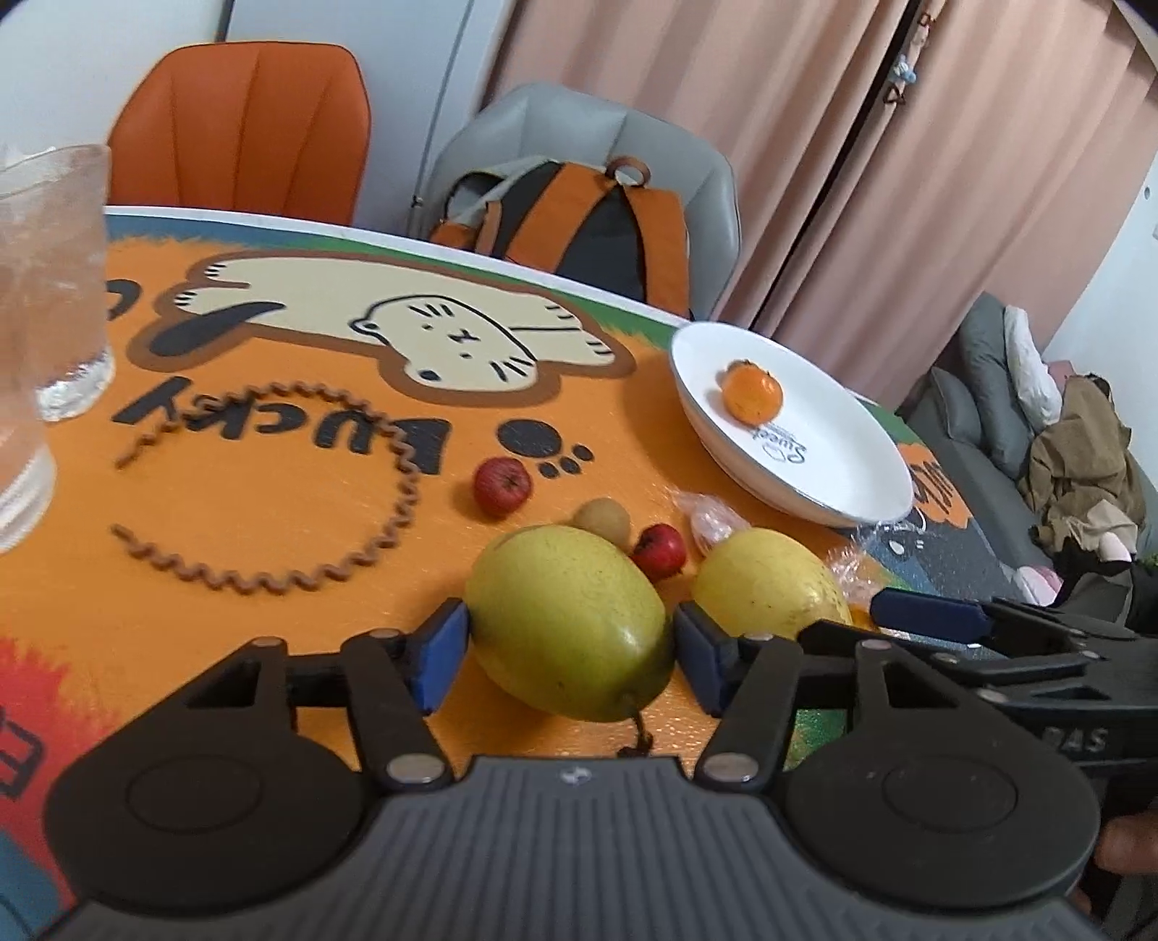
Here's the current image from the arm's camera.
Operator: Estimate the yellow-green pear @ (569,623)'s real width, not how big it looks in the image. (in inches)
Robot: about 2.3 inches
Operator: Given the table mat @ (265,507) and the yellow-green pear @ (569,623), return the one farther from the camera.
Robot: the table mat
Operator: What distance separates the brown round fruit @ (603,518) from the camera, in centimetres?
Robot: about 23.7 centimetres
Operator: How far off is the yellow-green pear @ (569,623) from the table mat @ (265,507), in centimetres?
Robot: about 15.1 centimetres
